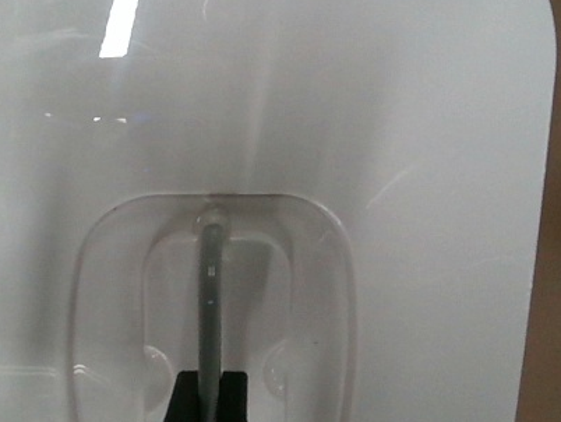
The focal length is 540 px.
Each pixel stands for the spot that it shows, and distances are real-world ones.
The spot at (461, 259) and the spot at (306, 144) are 0.080 m apart.
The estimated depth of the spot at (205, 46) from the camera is 0.193 m.
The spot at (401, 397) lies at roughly 0.235 m from the camera.
